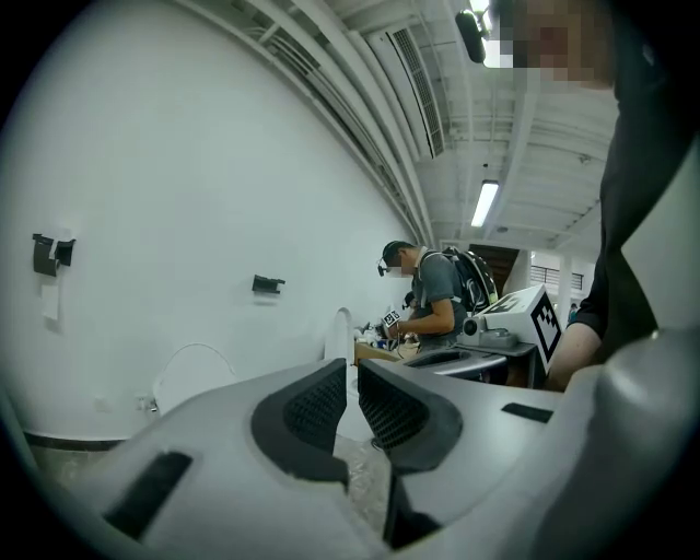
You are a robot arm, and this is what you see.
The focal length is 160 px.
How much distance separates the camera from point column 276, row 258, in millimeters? 995
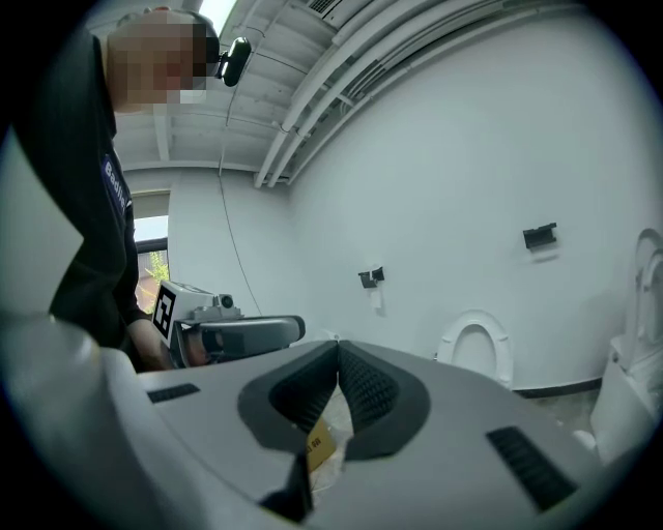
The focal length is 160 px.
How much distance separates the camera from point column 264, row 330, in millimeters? 125
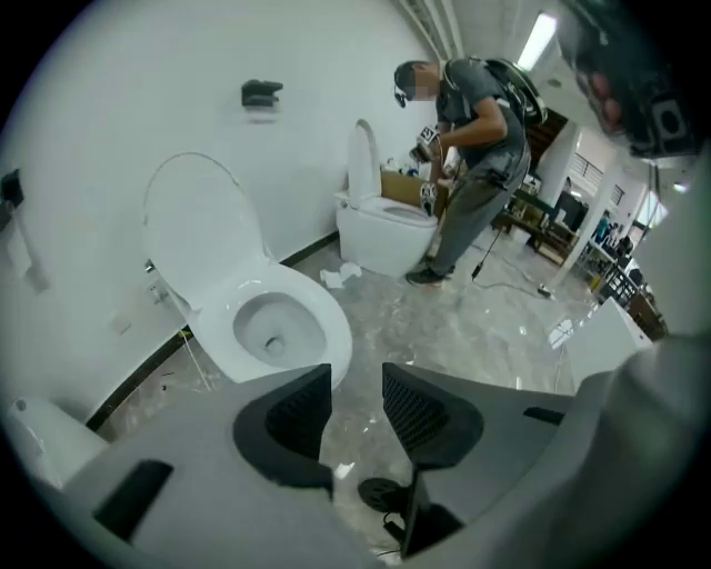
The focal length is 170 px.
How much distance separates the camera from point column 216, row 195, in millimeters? 376
